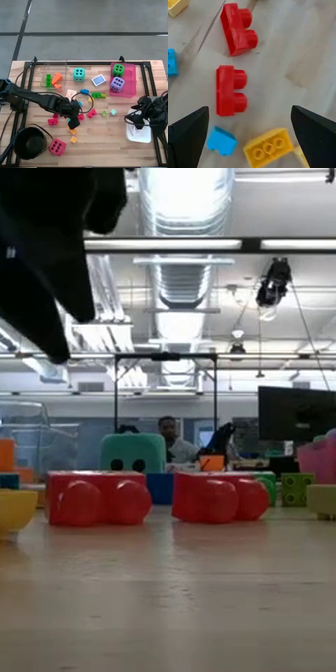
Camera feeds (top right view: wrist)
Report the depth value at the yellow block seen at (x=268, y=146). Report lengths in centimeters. 20.6 cm
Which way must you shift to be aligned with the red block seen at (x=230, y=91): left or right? Left
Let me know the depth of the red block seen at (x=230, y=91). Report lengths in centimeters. 18.9 cm
